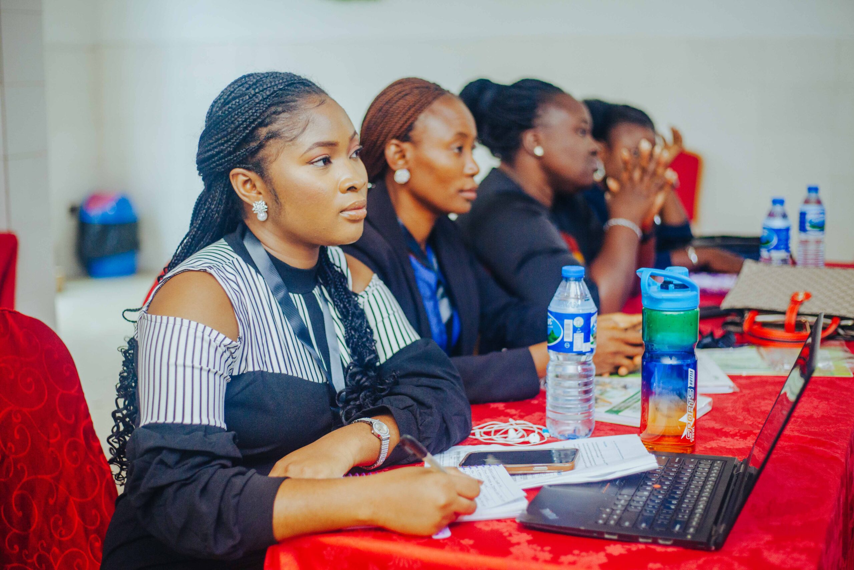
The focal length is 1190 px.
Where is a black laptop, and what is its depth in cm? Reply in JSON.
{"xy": [674, 486], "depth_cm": 139.2}
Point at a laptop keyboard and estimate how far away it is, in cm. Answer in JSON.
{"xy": [666, 497], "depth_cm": 136.9}
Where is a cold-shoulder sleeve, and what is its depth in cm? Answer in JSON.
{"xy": [193, 446], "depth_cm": 137.4}
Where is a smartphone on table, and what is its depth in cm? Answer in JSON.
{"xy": [525, 460], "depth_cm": 149.0}
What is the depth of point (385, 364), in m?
1.708
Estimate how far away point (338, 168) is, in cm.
165.3
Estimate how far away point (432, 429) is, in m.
1.561
